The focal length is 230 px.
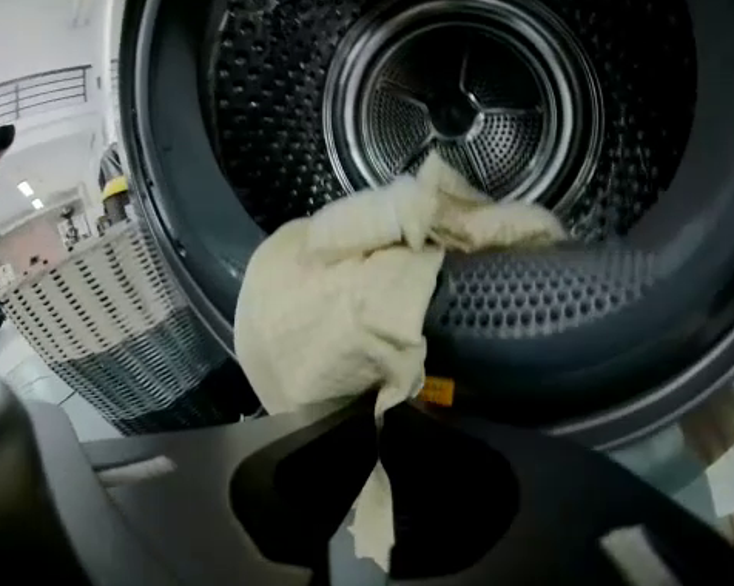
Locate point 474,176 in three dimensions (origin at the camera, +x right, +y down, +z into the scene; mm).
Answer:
(221, -241, 422)

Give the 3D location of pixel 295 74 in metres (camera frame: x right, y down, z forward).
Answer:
(-0.137, -0.395, 0.319)

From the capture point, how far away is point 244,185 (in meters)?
0.31

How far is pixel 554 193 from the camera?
1.152 feet

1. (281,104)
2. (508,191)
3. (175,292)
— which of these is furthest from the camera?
(508,191)

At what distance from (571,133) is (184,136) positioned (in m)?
0.58

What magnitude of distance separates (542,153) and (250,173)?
525 millimetres

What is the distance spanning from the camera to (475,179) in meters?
0.42

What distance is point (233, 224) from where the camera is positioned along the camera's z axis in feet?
0.66

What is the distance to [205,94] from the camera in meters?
0.18

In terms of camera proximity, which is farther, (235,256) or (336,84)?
(336,84)

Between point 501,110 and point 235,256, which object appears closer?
point 235,256

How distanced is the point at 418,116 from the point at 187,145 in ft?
1.41

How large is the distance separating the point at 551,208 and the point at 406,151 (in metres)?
0.32

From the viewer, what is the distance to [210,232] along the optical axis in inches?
7.20

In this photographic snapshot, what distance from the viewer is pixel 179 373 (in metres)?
0.29

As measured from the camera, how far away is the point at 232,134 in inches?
10.78

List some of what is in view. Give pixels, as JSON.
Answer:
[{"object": "crumpled cream cloth", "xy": [333, 304]}]
